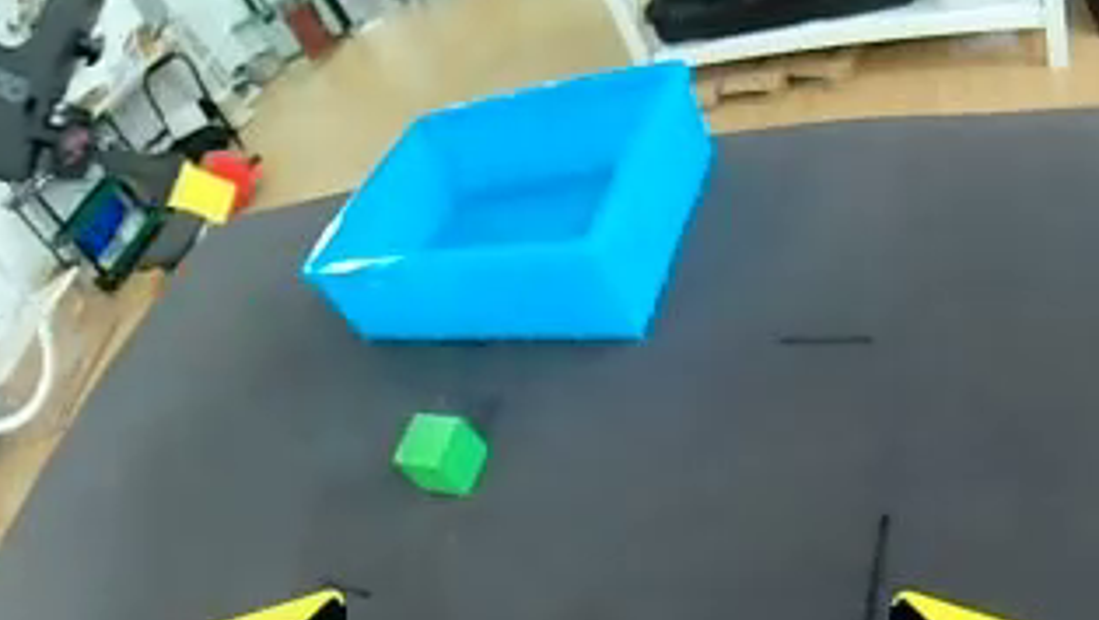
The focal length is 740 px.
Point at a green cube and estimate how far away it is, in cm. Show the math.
Position in the image: (442, 453)
Endpoints: (393, 455), (488, 455)
Apparent size = 488 - 393 = 95 px
Physical size ≈ 4.9 cm
Depth = focal length * physical size / apparent size = 740 * 4.9 / 95 = 38.2 cm
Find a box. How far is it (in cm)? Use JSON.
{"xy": [481, 302], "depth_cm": 40.6}
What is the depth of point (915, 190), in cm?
38.9
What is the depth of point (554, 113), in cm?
48.0
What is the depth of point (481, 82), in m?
2.588
